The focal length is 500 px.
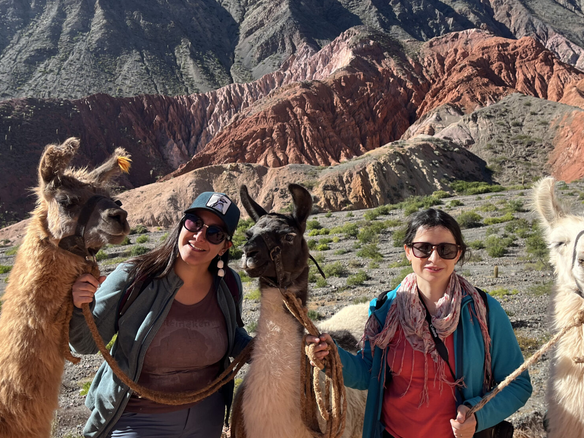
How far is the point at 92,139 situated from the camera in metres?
51.0

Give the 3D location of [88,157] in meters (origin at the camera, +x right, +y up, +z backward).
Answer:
(-19.62, 5.95, -48.94)

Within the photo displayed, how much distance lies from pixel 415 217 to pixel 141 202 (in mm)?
29852

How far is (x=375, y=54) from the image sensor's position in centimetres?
5535

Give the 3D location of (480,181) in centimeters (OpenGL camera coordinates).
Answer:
(1202, 241, -3168)

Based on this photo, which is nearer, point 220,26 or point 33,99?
point 33,99

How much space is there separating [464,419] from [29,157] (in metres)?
51.1

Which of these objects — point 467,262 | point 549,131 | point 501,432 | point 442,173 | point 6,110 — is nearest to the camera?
point 501,432

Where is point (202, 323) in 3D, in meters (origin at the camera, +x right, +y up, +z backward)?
(-0.50, -0.58, -2.86)

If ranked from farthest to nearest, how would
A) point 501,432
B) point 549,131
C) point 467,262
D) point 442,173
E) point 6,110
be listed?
point 6,110, point 549,131, point 442,173, point 467,262, point 501,432

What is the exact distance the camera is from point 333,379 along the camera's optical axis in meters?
2.73

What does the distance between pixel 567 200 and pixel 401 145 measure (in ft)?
89.7

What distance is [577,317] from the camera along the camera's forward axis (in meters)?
2.59

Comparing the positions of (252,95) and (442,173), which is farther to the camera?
(252,95)

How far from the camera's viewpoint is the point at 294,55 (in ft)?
203

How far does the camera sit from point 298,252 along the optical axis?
2.69 m

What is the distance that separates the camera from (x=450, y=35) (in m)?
58.0

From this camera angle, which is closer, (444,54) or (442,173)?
(442,173)

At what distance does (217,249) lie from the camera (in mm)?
2802

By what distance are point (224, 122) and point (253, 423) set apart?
52354 mm

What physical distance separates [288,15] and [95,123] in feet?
104

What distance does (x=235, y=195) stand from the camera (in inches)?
1194

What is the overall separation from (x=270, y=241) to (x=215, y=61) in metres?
68.4
